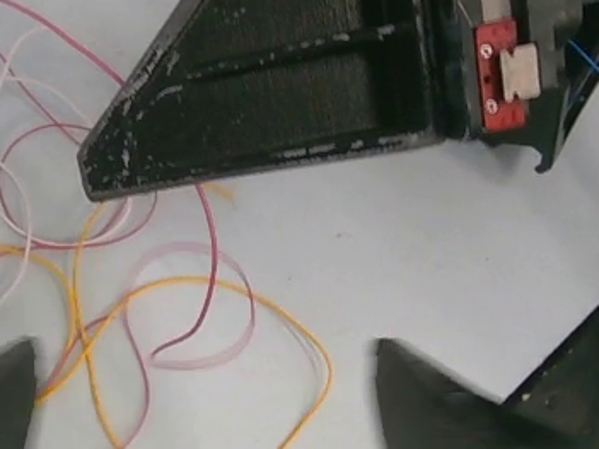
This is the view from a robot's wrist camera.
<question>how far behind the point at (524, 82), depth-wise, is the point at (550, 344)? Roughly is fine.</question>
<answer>29 centimetres</answer>
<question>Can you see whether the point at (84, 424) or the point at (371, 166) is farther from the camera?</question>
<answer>the point at (371, 166)</answer>
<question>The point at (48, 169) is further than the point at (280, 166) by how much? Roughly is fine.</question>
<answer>17 centimetres</answer>
